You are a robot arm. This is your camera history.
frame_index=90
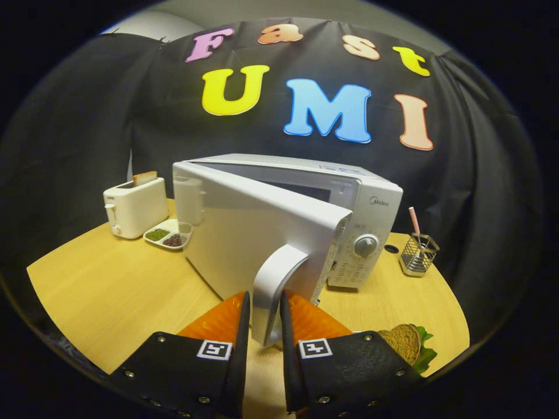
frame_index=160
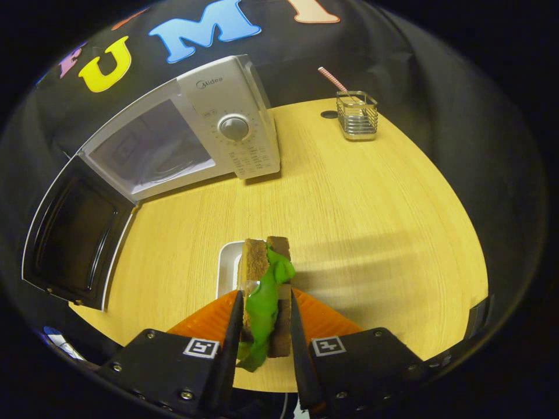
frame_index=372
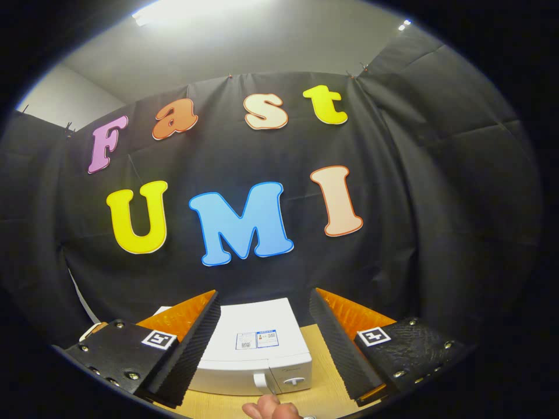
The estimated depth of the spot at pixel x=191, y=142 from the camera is 66 cm.
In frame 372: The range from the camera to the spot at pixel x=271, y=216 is 67 cm.
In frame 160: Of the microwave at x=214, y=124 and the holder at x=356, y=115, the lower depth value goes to the microwave.
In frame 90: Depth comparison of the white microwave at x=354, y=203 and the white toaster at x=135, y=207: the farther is the white toaster.
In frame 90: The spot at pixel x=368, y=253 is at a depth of 29 cm.
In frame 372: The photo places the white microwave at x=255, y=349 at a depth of 27 cm.
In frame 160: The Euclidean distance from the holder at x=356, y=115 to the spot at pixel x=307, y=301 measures 45 cm.
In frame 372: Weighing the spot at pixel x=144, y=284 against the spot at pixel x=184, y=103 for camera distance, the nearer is the spot at pixel x=144, y=284.
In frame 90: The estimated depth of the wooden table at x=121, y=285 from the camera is 27 cm.
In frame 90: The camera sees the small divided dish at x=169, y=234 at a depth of 50 cm.
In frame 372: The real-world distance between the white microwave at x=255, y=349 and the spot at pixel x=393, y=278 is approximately 68 cm.
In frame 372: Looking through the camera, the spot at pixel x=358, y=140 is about 73 cm away.
